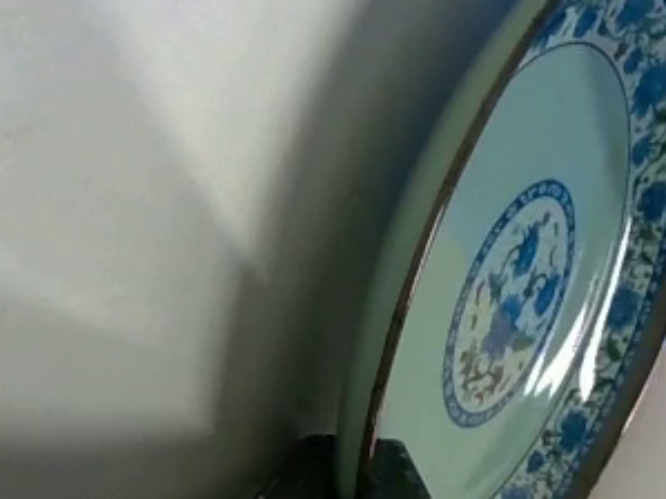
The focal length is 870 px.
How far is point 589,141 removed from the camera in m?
0.182

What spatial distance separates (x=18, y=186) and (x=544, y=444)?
0.528ft

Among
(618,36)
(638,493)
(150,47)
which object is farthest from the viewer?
(638,493)

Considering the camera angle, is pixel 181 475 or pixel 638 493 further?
pixel 638 493

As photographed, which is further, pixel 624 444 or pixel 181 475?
pixel 624 444

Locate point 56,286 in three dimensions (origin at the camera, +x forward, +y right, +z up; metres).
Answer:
(0.088, -0.027, -0.004)

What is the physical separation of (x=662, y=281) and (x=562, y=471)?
55 mm

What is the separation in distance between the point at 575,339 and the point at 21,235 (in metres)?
0.159

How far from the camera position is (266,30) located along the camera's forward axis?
0.344 ft

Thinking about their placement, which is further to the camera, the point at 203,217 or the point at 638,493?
the point at 638,493

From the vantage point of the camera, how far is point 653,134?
0.196m

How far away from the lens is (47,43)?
0.079m

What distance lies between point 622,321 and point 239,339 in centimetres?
12.9

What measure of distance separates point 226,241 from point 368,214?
37mm

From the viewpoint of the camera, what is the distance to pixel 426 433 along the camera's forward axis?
170 mm

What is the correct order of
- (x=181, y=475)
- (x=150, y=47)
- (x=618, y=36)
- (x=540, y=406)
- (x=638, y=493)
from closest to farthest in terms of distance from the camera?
(x=150, y=47)
(x=181, y=475)
(x=618, y=36)
(x=540, y=406)
(x=638, y=493)

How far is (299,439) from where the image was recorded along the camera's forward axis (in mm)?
148

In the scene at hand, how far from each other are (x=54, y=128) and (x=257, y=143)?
1.27 inches

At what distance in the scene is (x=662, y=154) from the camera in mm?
201

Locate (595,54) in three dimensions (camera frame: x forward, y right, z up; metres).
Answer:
(0.167, 0.050, 0.037)

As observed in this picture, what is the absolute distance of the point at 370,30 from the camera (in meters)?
0.125

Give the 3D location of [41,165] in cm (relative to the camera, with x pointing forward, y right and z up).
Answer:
(8.2, -2.6, 0.7)

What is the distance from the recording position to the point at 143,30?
0.289ft
